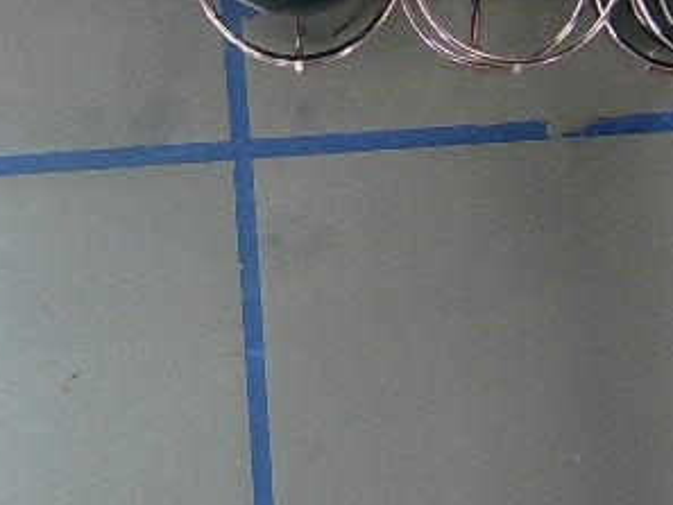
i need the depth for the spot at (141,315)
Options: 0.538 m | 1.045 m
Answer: 0.538 m
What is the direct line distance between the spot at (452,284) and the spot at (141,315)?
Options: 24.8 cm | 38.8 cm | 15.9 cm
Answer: 15.9 cm
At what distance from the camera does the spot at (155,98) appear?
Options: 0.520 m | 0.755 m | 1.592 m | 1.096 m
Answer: 0.520 m
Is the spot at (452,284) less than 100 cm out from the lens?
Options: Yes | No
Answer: Yes
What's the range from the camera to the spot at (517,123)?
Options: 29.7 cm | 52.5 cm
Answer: 52.5 cm
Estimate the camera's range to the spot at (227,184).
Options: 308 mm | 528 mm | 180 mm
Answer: 528 mm
